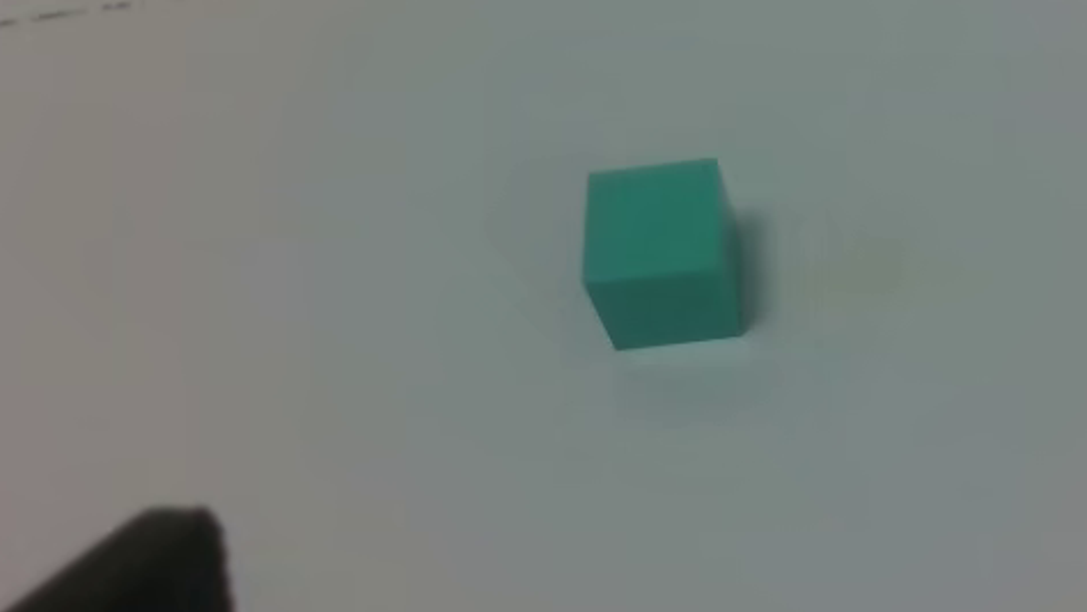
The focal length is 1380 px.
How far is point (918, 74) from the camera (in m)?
0.494
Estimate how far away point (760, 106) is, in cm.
49.7
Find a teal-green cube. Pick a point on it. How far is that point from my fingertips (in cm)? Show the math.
Where the fingertips would meet: at (748, 565), depth ≈ 12.0 cm
Teal-green cube: at (661, 248), depth ≈ 40.8 cm
Forward = object depth - fingertip depth = 40.8 - 12.0 = 28.8 cm
Right of the fingertips ≈ -1.4 cm
Down from the fingertips ≈ -1.9 cm
Total distance = √(forward² + right² + down²) = √(28.8² + (-1.4)² + (-1.9)²) = 28.9 cm
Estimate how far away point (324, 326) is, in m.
0.467
